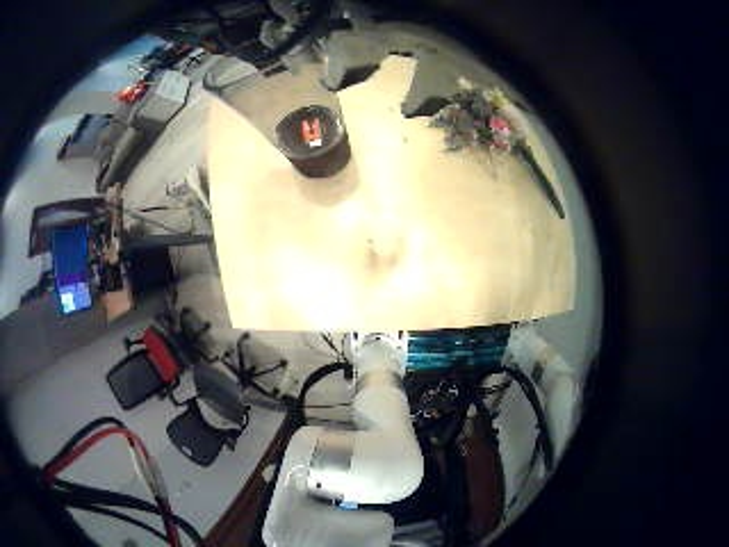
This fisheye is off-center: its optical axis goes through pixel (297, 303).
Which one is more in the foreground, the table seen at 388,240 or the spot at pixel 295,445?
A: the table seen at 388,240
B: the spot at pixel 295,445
B
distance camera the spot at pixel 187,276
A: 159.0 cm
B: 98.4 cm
A
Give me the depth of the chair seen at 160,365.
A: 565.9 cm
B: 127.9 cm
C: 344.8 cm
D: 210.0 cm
B
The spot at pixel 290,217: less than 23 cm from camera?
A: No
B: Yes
A
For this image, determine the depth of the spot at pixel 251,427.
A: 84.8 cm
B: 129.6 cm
B
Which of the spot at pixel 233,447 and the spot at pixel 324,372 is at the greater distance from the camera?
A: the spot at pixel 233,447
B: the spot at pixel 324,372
A
